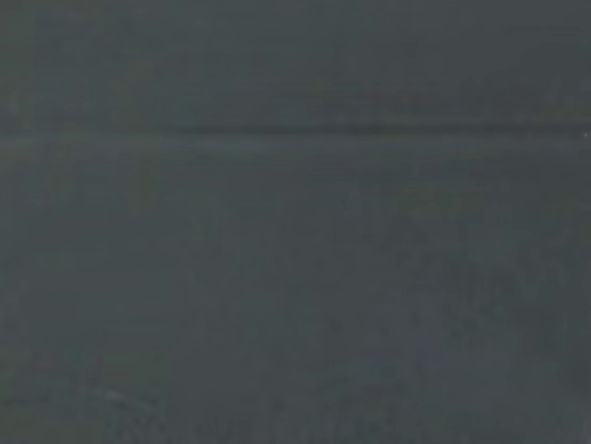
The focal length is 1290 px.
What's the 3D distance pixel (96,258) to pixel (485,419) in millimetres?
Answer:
I'd say 240mm.
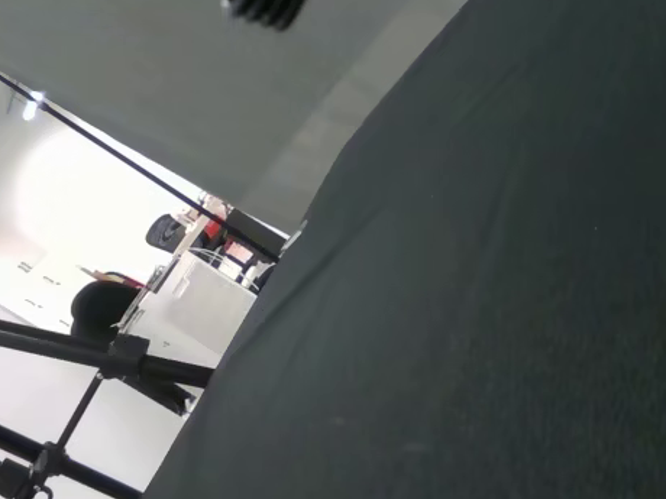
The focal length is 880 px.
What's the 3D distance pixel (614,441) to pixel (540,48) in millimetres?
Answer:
I'd say 306mm.
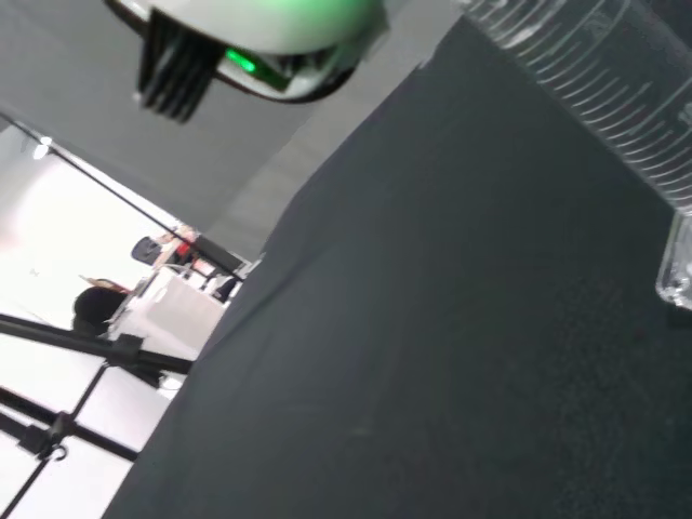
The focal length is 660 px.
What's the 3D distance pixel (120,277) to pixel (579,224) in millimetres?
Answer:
I'd say 7150mm.
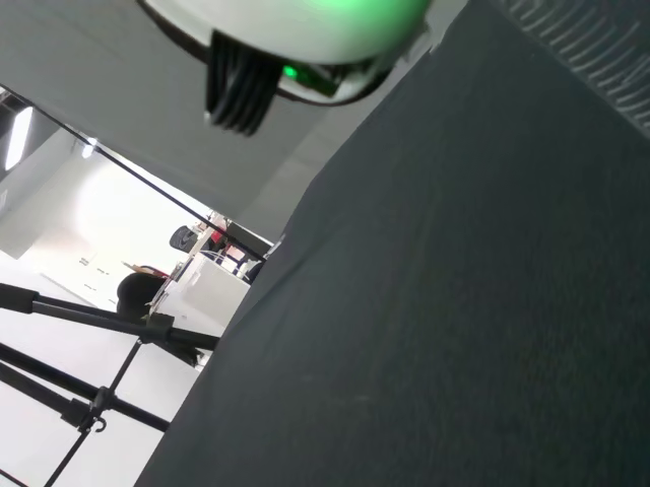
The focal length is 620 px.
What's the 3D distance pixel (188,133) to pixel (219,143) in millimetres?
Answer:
I'd say 116mm.
